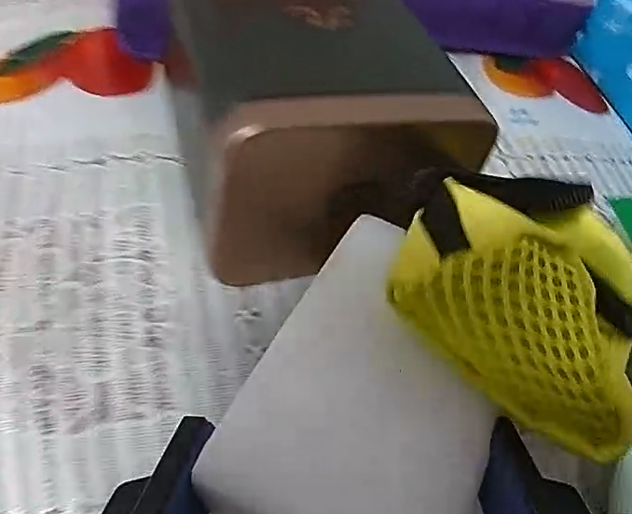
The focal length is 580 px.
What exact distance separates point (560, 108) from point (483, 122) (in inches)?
6.21

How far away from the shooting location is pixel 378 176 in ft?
0.506

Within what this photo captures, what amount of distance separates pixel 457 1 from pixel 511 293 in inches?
8.36

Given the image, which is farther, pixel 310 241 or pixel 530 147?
pixel 530 147

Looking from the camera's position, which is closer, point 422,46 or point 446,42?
point 422,46

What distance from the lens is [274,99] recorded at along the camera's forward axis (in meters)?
0.135

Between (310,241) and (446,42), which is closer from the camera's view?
(310,241)

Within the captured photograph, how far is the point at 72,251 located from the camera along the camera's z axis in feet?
0.558

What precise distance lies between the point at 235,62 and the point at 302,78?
0.018 m

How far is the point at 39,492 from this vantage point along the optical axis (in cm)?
12.4

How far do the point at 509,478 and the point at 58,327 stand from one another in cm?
12.6

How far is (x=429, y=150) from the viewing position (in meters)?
0.152

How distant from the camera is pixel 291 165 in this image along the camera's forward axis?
0.140 m

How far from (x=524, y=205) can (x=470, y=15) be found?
0.196 metres

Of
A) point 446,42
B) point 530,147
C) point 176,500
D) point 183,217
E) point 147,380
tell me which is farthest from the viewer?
point 446,42

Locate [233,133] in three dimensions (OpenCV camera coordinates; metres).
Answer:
(-0.019, -0.028, 0.130)

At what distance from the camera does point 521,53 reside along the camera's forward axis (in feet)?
0.965

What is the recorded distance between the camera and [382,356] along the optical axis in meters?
0.109

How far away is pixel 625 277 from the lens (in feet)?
0.331

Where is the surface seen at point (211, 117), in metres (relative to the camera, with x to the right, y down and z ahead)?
(-0.026, -0.034, 0.136)

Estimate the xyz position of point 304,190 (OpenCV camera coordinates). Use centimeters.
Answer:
(-0.3, -1.7, 14.9)

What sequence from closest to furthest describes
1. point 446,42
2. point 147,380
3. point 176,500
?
1. point 176,500
2. point 147,380
3. point 446,42

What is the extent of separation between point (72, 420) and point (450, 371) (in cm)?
9.8
